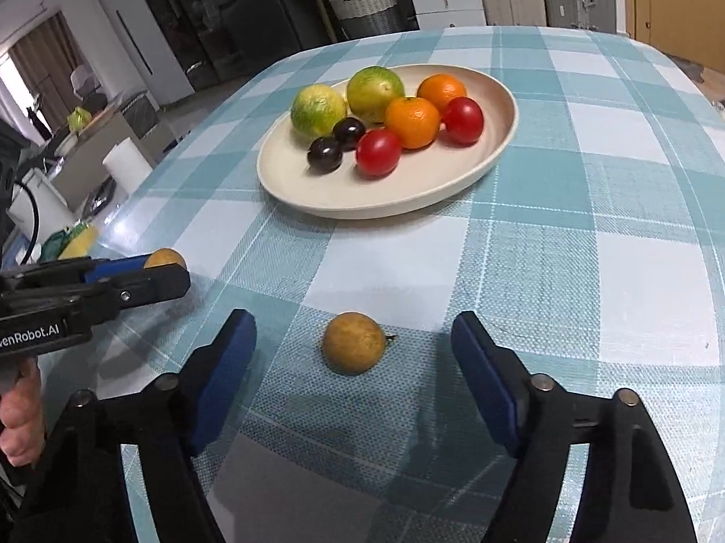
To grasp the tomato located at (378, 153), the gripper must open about 3cm.
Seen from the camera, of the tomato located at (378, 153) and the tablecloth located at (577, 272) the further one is the tomato.
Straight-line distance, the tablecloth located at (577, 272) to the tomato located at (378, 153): 13cm.
